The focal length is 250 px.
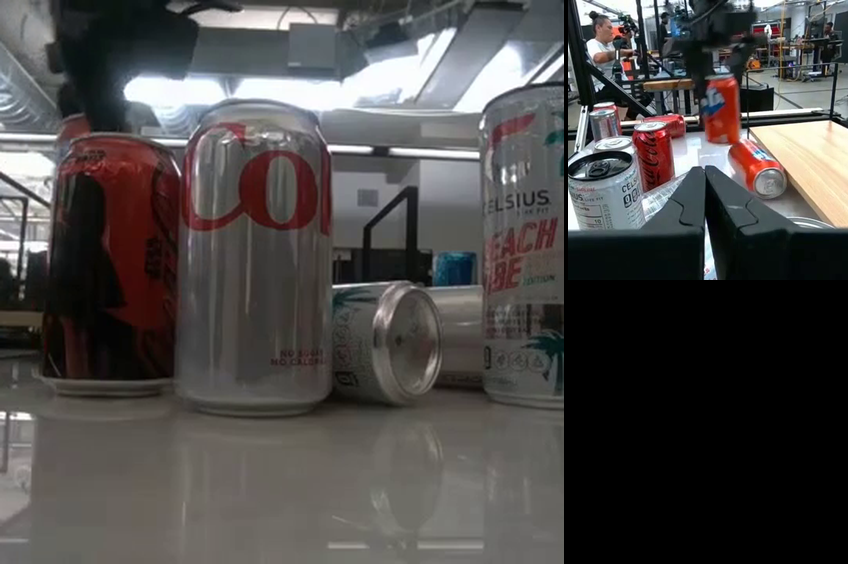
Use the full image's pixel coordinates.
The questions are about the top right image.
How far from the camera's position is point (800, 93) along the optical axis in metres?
4.563

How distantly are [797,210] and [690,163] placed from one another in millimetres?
246

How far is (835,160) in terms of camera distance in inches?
17.36

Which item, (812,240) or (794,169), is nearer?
(812,240)

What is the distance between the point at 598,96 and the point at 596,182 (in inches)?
24.57

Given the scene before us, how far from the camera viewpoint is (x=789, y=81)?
16.466ft

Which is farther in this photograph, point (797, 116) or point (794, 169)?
point (797, 116)

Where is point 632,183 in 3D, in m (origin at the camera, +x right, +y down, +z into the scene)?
(-0.076, 0.044, 0.246)

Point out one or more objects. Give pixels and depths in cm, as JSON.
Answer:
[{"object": "red cola can", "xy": [654, 154], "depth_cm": 39.7}]

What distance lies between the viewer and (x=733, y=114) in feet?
1.468

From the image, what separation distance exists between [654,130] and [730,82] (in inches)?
5.95

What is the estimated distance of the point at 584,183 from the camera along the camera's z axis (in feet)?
0.729

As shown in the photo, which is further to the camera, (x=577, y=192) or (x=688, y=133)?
(x=688, y=133)

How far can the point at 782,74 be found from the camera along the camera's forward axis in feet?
16.139

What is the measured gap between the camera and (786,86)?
194.61 inches

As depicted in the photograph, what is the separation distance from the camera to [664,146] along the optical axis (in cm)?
40.1

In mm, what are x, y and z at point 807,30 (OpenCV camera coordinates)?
(1750, -1953, 4694)

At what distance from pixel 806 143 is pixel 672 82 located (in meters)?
1.726
